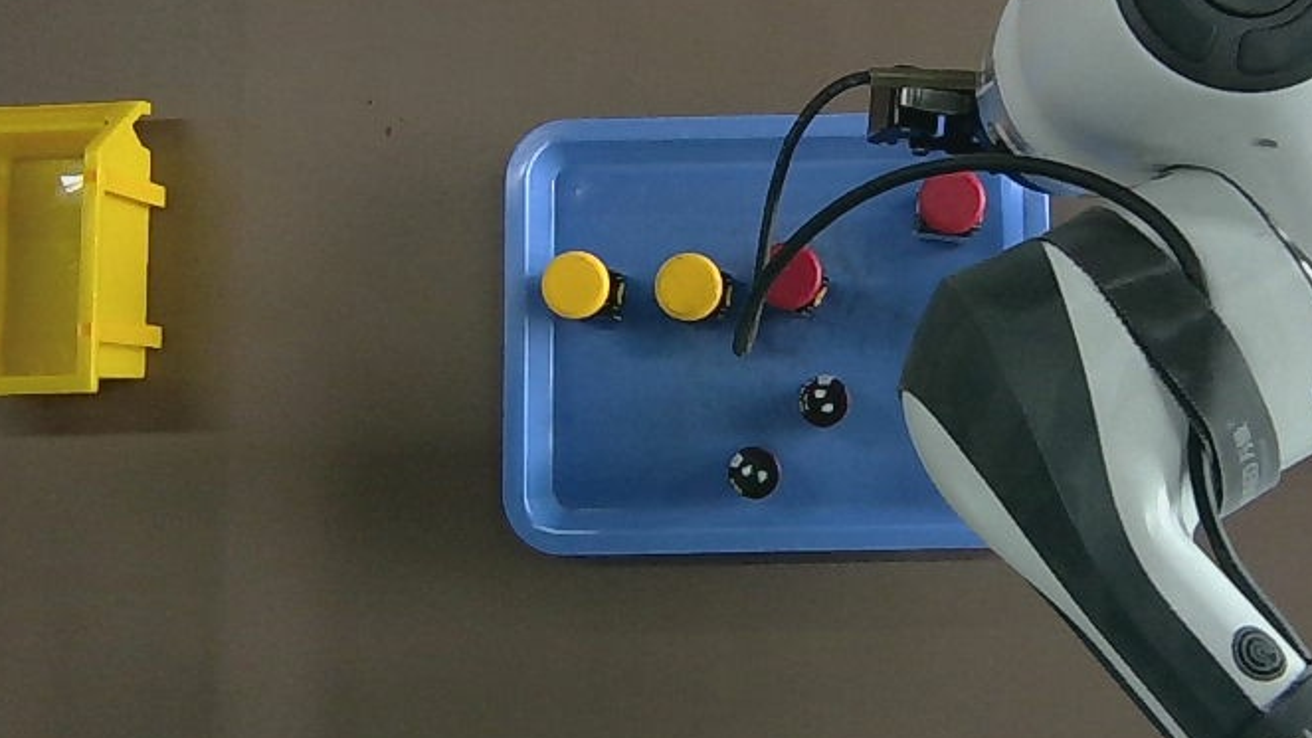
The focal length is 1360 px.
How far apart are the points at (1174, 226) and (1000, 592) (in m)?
0.510
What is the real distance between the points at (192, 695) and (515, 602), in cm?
19.6
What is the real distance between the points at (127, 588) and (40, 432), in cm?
11.4
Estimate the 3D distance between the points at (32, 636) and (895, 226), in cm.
58.0
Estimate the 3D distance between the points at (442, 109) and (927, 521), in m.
0.404
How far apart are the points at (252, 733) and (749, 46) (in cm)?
51.8
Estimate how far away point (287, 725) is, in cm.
81.7
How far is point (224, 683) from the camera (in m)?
0.814
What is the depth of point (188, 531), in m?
0.834
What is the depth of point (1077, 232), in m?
0.391
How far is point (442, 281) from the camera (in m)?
0.854
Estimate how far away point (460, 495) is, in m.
0.842
